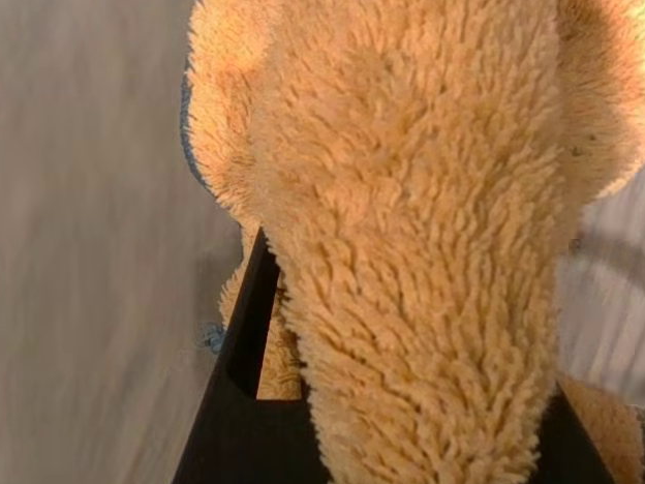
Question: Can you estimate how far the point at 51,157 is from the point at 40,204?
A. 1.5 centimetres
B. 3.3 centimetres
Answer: A

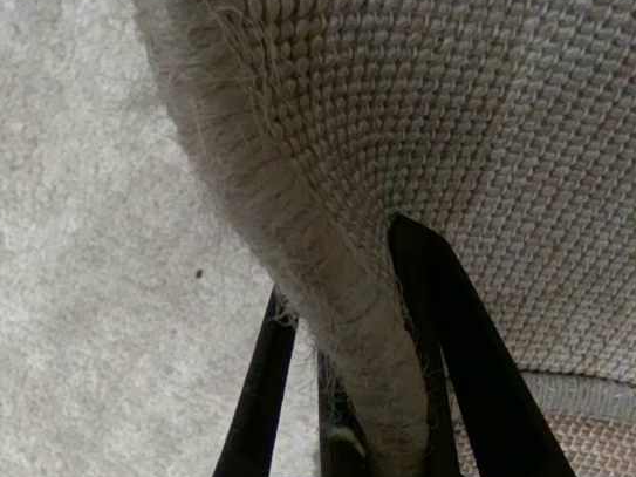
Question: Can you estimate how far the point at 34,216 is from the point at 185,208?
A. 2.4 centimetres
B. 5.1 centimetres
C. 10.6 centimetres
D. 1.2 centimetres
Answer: B

